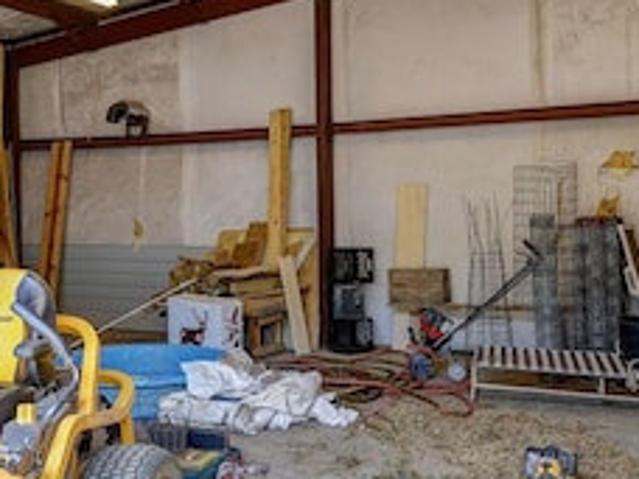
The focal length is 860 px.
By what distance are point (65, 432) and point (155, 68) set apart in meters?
7.07

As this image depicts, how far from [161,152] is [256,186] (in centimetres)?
123

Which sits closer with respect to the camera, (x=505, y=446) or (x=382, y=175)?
(x=505, y=446)

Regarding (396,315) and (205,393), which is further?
(396,315)

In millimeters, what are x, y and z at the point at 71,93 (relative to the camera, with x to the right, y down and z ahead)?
(-2895, -1693, 9693)

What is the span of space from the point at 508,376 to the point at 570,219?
5.01 ft

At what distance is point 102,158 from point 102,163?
0.06m

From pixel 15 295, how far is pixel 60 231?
23.0ft

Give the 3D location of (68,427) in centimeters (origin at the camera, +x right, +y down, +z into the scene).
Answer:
(-83, 62, 277)

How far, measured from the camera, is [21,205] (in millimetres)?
10101

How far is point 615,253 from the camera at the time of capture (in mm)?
7176

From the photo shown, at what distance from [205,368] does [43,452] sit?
290 cm

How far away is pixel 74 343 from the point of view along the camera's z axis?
467 centimetres

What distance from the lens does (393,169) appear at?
8286 millimetres

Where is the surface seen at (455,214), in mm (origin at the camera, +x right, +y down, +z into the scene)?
(1181, -234, 8081)

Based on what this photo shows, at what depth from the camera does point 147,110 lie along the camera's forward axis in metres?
9.32

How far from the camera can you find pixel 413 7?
817cm

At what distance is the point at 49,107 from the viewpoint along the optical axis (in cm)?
985

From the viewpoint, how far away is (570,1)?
7.63 metres

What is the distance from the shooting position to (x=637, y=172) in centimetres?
752

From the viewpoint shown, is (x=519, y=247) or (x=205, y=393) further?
(x=519, y=247)
